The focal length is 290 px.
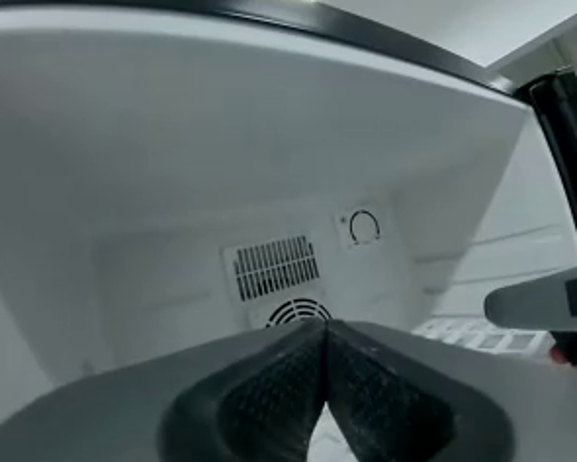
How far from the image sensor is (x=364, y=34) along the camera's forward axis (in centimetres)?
10.0

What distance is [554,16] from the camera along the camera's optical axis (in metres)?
1.269

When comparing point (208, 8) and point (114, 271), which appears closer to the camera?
point (208, 8)

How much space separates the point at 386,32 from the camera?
10.8 centimetres

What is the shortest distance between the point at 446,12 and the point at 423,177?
9.039 ft

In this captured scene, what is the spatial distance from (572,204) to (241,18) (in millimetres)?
299

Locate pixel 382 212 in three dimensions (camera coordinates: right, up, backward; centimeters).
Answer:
(12.0, 2.2, -36.5)

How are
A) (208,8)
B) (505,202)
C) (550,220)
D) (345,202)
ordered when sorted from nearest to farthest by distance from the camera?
(208,8) < (550,220) < (505,202) < (345,202)

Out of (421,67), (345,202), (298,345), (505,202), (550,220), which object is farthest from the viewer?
(345,202)

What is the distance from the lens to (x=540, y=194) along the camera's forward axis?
21.0 centimetres

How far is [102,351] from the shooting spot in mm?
209

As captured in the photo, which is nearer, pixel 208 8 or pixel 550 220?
pixel 208 8

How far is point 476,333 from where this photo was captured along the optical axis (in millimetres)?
272

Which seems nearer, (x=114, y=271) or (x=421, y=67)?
(x=421, y=67)

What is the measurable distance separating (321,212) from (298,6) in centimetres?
25.1

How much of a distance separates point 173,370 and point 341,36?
122 mm

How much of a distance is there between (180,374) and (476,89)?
20.1cm

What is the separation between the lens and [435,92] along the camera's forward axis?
12.9 centimetres

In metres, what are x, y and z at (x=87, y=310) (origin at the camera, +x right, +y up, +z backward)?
(-0.153, -0.065, -0.207)

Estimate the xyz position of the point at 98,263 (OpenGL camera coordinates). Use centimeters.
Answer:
(-15.2, -3.0, -22.2)

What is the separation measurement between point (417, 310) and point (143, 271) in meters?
0.306

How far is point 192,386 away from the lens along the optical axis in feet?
0.226

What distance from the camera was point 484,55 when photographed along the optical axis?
181.4 cm
